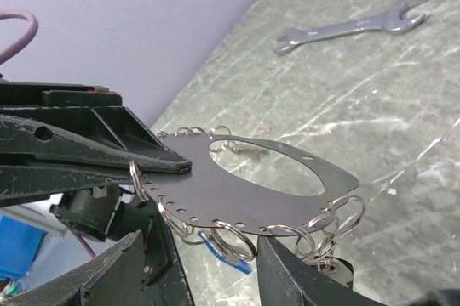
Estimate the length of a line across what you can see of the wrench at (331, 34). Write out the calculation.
Physical size ≈ 19.0 cm
Edge pixels: (273, 51), (404, 14)
Apparent size = √((404 - 273)² + (51 - 14)²) = 136 px
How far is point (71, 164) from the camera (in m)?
0.210
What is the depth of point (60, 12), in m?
0.635
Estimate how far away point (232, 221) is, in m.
0.154
